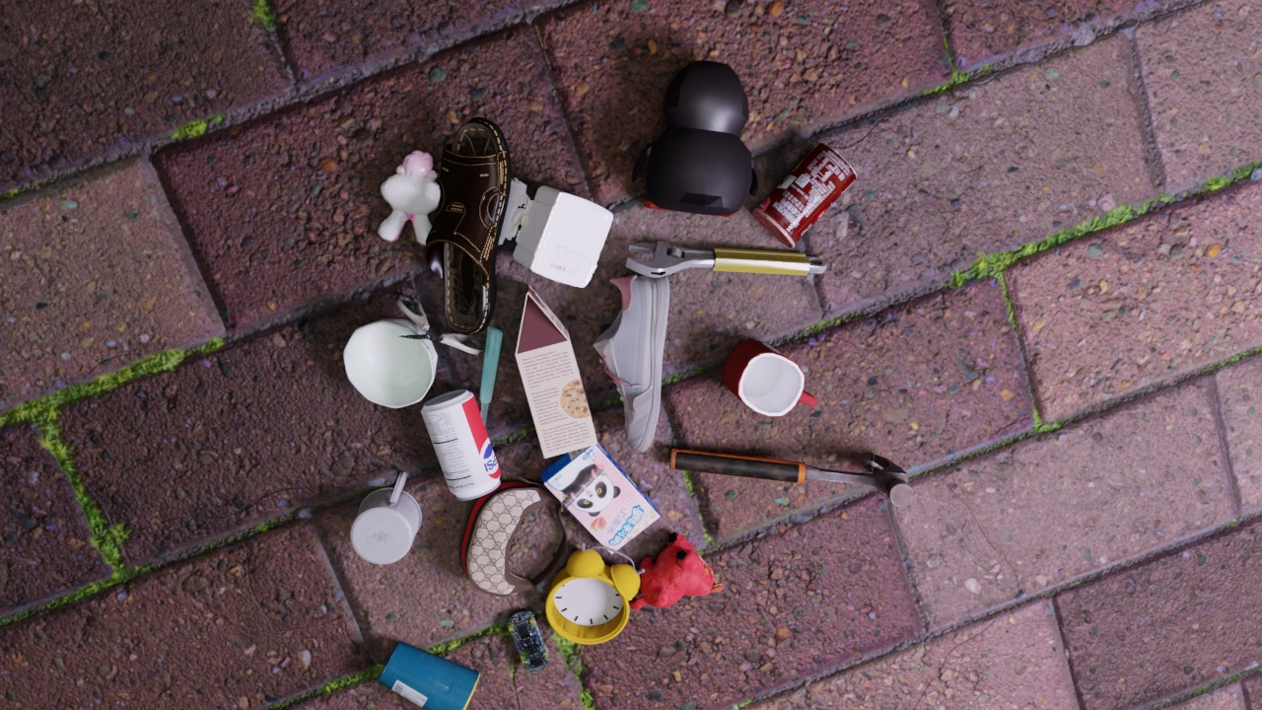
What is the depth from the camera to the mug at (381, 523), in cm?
118.9
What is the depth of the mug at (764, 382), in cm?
119.0
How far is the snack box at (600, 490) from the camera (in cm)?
121.6
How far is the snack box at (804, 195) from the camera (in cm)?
116.1
